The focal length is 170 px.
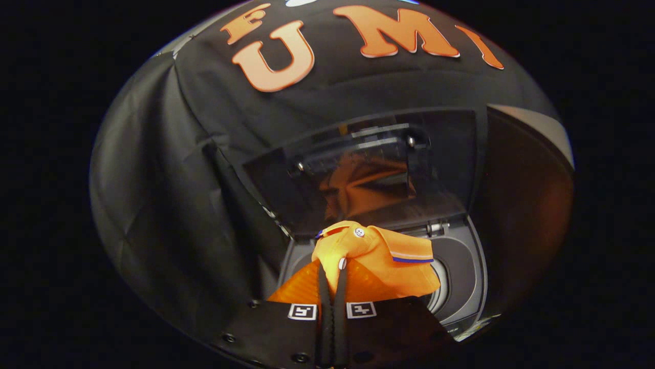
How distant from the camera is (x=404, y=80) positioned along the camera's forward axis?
350 mm

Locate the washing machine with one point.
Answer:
(461,271)

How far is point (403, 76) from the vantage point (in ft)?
1.122

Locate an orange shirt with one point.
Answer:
(378,256)

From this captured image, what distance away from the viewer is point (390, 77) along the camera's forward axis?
0.356 meters
